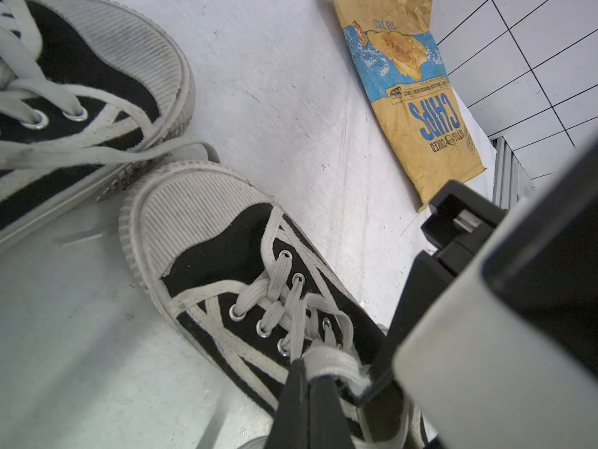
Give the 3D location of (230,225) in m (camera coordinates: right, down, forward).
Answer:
(-0.039, 0.000, 0.143)

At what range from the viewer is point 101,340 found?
127 mm

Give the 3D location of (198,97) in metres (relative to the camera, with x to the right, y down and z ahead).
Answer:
(-0.074, -0.088, 0.185)

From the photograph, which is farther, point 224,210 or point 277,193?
point 277,193

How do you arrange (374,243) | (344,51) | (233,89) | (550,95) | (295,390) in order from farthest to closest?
1. (550,95)
2. (344,51)
3. (374,243)
4. (233,89)
5. (295,390)

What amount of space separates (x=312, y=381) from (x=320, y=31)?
1.059 feet

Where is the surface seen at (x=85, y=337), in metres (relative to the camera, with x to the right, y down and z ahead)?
(-0.106, 0.052, 0.124)

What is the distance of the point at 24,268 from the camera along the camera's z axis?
0.118 m

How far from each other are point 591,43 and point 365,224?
479mm

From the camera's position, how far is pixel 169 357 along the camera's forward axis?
0.140 metres

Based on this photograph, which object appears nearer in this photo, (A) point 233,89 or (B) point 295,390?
(B) point 295,390

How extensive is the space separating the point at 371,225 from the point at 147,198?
0.200 m

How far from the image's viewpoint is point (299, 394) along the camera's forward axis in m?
0.072

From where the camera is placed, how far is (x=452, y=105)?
1.199 feet

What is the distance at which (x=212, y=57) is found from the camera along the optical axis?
200 mm

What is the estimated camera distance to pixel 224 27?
0.697 feet

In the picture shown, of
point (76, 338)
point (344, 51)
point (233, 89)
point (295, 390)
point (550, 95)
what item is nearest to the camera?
point (295, 390)

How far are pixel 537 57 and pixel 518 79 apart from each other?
3.7cm

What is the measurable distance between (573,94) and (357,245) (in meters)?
0.512

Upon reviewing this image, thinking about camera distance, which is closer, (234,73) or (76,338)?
(76,338)

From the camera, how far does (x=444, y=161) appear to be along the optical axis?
1.046 feet

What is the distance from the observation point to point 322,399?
0.229 feet

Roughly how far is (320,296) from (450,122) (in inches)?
13.04
